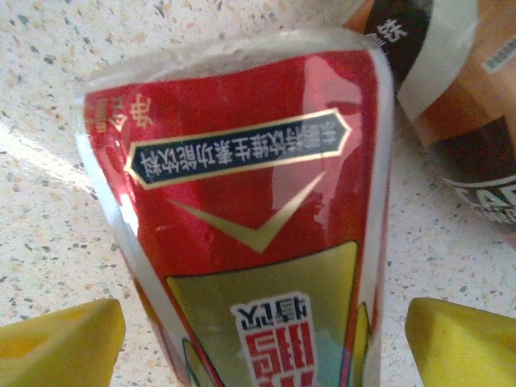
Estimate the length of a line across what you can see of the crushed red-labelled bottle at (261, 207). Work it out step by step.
Actual size ≈ 5.8 cm
Opposite edges: (102, 207), (386, 207)
Size in pixels = 386 - 102 = 284 px
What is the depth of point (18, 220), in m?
0.115
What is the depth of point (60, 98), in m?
0.105
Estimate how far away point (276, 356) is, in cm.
7.0
